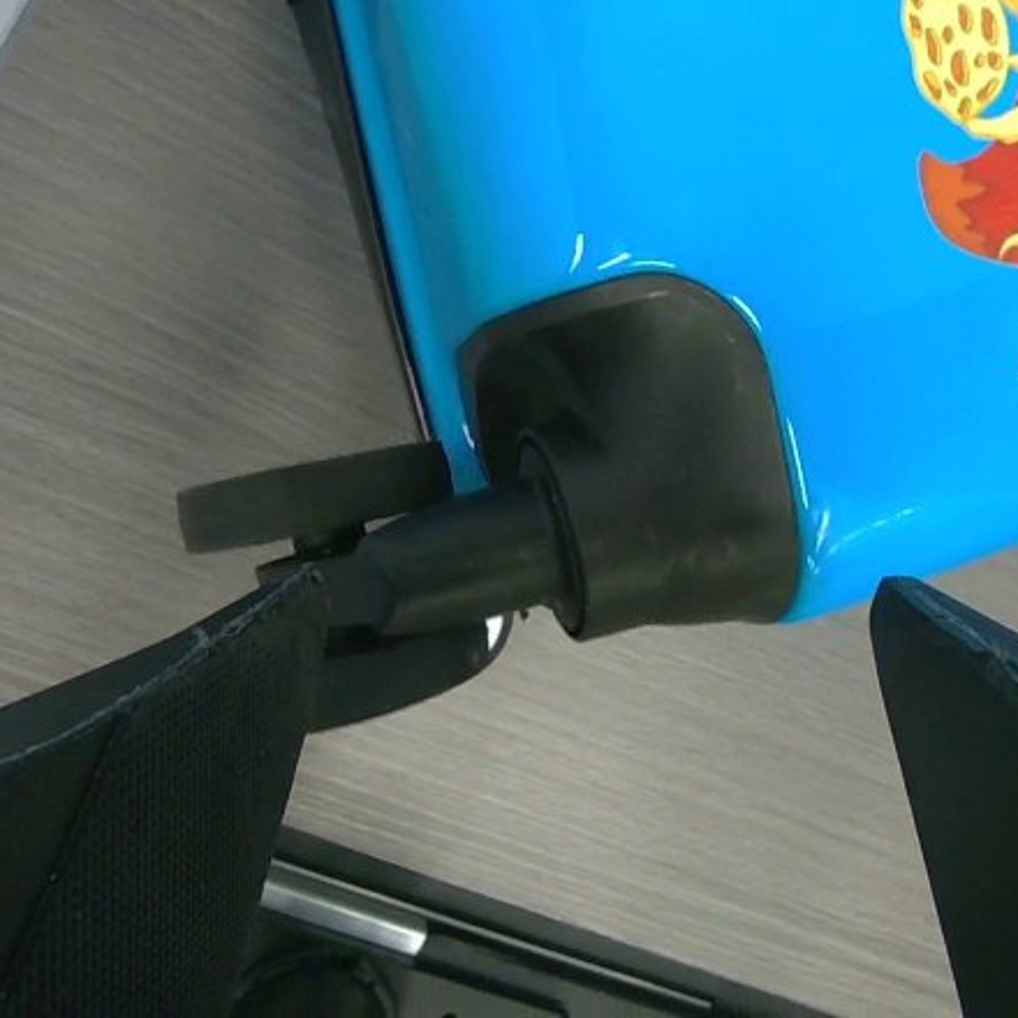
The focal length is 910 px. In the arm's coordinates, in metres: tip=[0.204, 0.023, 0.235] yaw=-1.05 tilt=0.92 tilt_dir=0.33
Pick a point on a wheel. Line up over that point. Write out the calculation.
Wheel: at (332, 496)
Spot straight below the gripper: (595, 573)
Error right in the image ~ -0.045 m
Error up in the image ~ 0.013 m
Image right, in the arm's axes = (cos(yaw), sin(yaw)) = (cos(-1.05), sin(-1.05)) = (0.498, -0.867)
Image up, in the arm's axes = (-sin(yaw), cos(yaw)) = (0.867, 0.498)
Move = error right * image right + error up * image up = -0.045 * (0.498, -0.867) + 0.013 * (0.867, 0.498) = (-0.011, 0.045) m
Target = tip + move = (0.204, 0.023) + (-0.011, 0.045) = (0.193, 0.068) m
Distance to move = sqrt((-0.011)**2 + 0.045**2) = 0.046 m
Lined up before moving (within 0.02 m)? 0.046 >= 0.02, so no
